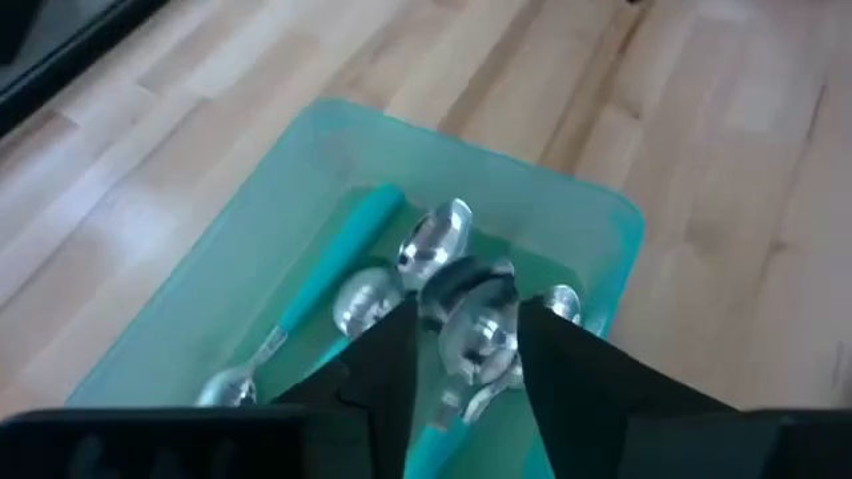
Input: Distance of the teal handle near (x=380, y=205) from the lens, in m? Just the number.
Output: 0.269
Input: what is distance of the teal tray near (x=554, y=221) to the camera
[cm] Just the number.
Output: 26.4
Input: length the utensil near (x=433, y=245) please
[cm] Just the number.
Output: 5.5
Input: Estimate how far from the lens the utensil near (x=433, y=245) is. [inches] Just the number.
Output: 9.7
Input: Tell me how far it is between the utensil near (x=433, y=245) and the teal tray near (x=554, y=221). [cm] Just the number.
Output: 7.8
